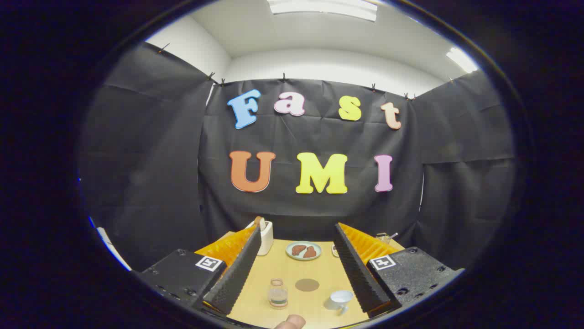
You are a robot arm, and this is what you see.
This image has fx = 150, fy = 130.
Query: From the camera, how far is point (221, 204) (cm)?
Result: 93.7 cm
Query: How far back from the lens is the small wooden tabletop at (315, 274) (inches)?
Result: 20.0 in
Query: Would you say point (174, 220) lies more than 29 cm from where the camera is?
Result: yes
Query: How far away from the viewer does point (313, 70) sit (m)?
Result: 1.117 m
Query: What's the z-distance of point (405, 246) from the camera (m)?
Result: 0.888 m
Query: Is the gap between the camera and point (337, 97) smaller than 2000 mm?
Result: yes
